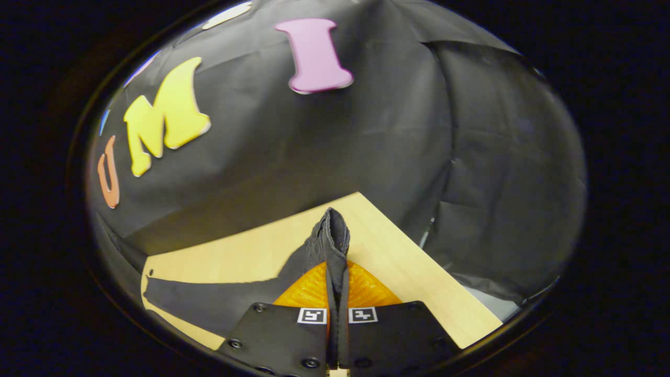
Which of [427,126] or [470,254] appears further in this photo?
[470,254]

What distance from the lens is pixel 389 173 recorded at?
53.5 cm

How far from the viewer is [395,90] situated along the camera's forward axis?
397 millimetres

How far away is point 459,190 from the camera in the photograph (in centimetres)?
57.6

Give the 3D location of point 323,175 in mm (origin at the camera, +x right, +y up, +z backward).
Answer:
(-36, 56, -467)

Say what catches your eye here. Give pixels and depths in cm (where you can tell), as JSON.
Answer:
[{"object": "pale wooden worktop", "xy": [398, 272], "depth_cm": 25.9}, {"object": "dark grey denim jeans", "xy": [251, 301]}]

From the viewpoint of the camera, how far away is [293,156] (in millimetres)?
406

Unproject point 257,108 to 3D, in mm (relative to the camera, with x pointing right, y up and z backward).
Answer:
(-179, 216, -308)

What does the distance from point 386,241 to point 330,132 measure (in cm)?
32.6

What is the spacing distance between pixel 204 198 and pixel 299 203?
0.938 feet

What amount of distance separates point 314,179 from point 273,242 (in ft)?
0.748

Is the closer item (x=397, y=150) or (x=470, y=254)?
(x=397, y=150)

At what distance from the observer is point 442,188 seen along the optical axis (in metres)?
0.640

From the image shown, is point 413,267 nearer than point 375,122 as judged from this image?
Yes

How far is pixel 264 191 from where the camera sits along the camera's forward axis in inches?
16.80

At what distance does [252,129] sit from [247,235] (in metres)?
0.354

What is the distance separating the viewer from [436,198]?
668 mm

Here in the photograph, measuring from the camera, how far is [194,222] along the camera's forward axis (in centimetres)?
38.4
